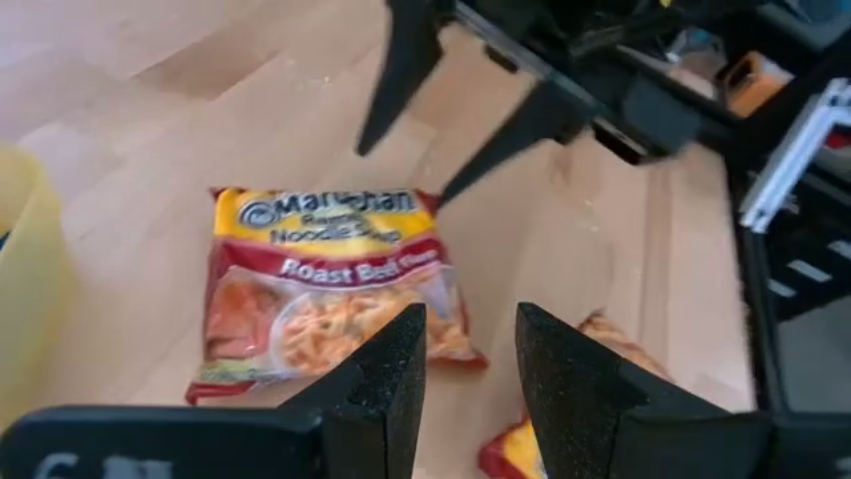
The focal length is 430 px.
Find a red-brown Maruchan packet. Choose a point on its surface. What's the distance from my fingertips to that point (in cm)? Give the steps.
Where the fingertips would meet: at (469, 319), depth ≈ 11.0 cm
Red-brown Maruchan packet: at (326, 258), depth ≈ 21.4 cm
Ahead = object depth - fingertip depth = 21.4 - 11.0 = 10.4 cm
Right of the fingertips ≈ -6.1 cm
Down from the fingertips ≈ -1.2 cm
Distance = √(ahead² + right² + down²) = √(10.4² + (-6.1)² + (-1.2)²) = 12.1 cm
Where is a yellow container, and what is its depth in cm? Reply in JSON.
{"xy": [33, 257], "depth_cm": 15.9}
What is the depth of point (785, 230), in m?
0.511
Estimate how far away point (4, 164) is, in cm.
16.0
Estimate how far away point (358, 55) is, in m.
0.377
